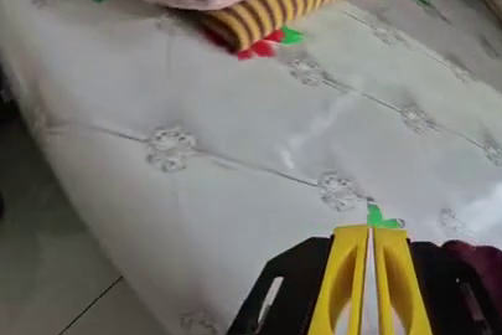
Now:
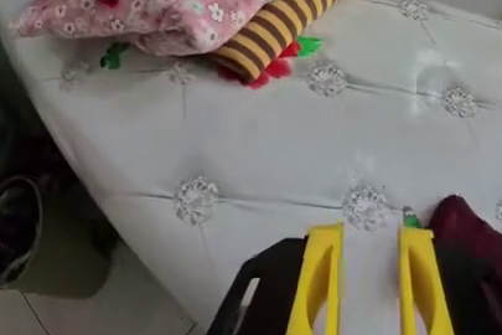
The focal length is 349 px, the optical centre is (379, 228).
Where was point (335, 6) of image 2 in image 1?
[320, 9]
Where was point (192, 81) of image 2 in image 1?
[179, 35]
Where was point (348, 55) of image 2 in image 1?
[326, 54]
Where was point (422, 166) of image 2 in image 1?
[381, 165]
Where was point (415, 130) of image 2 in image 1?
[378, 134]
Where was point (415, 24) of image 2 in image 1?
[384, 45]
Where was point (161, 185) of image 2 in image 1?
[133, 127]
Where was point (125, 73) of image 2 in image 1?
[108, 9]
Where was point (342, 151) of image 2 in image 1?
[316, 137]
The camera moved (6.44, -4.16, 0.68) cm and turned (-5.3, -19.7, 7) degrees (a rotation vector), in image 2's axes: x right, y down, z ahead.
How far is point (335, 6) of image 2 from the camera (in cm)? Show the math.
In image 1: (320, 9)
Lens distortion: too large to triangulate
Estimated depth ≈ 32.7 cm
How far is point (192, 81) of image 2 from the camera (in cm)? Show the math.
In image 1: (179, 35)
Lens distortion: too large to triangulate
Estimated depth ≈ 26.8 cm
